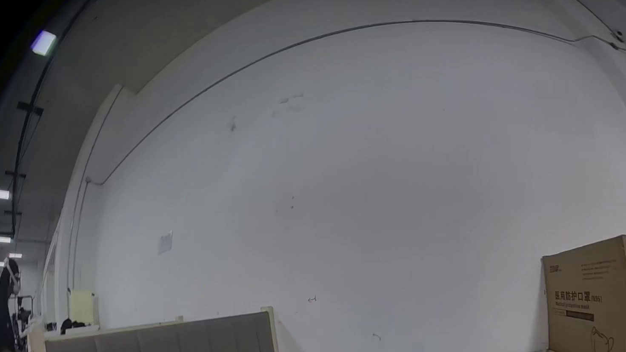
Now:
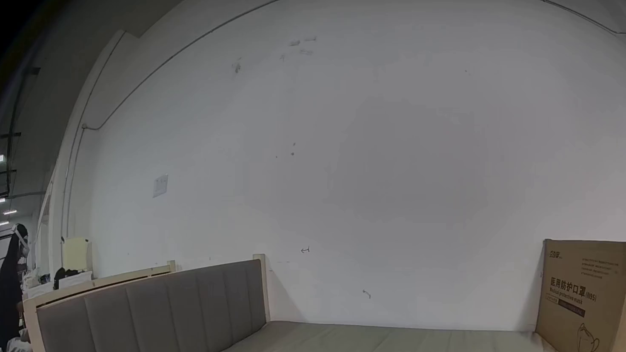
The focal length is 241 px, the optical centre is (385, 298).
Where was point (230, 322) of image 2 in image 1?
out of view
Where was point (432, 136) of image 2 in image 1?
[420, 177]
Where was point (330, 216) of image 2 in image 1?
[333, 264]
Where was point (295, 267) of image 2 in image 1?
[304, 317]
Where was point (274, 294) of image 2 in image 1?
[284, 345]
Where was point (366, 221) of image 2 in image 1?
[368, 265]
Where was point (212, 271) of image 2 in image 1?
[222, 322]
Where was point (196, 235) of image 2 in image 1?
[203, 291]
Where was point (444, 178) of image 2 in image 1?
[437, 215]
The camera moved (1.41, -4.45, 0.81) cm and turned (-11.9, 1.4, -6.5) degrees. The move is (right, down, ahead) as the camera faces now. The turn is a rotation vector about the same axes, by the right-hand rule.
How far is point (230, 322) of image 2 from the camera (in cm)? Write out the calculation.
Match in image 1: out of view, so can't triangulate
Estimated depth ≈ 95.3 cm
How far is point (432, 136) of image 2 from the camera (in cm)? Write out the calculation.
Match in image 1: (420, 177)
Lens distortion: too large to triangulate
Estimated depth ≈ 102.2 cm
